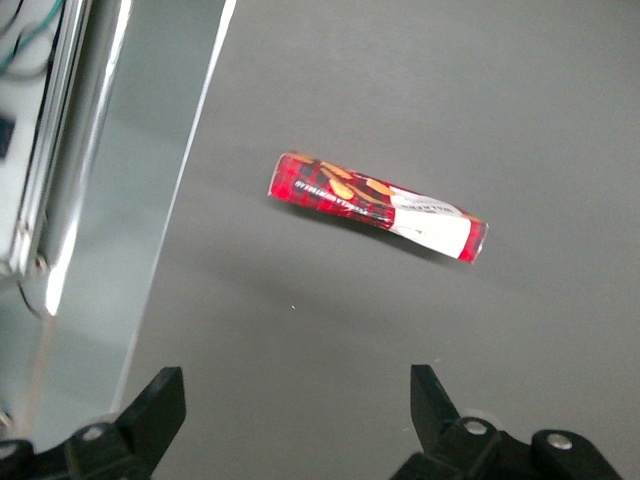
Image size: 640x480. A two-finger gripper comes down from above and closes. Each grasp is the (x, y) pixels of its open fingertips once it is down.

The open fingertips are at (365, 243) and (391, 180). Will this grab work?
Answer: Yes

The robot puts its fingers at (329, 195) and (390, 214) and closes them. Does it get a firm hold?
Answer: No

